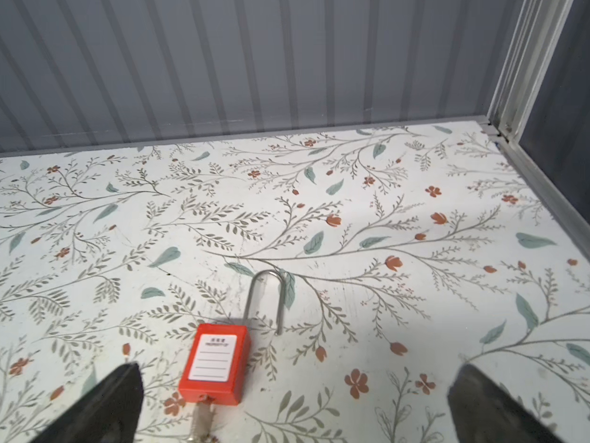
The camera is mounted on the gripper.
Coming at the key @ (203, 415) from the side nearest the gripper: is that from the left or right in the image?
Right

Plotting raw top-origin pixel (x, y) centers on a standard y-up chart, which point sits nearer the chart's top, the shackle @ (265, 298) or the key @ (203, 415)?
The key

